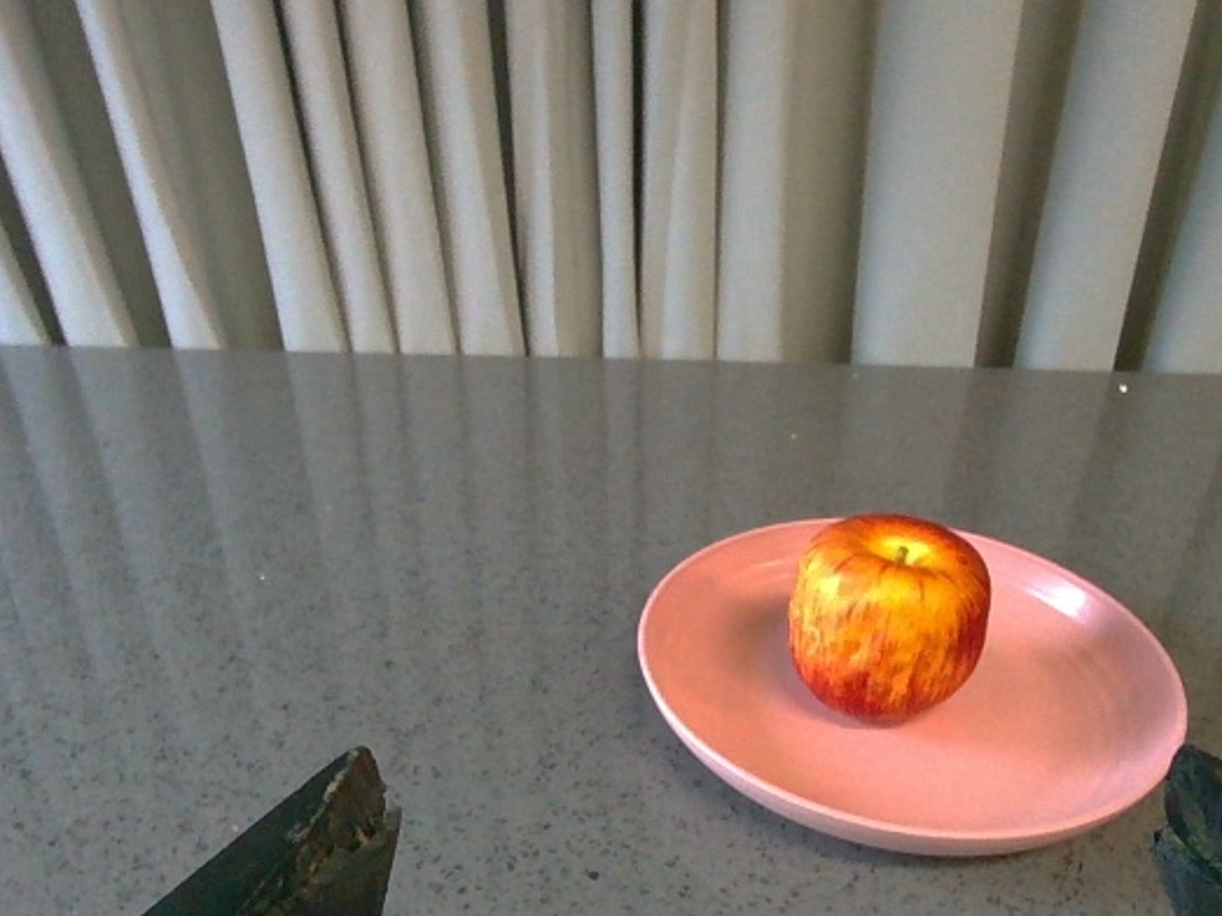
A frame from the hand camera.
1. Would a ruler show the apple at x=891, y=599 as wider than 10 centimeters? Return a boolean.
false
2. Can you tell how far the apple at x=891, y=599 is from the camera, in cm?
I'd say 30.4 centimeters.
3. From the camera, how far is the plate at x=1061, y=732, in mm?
That's 333 millimeters.
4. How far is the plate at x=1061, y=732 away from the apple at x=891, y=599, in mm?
About 89 millimeters, straight-line.
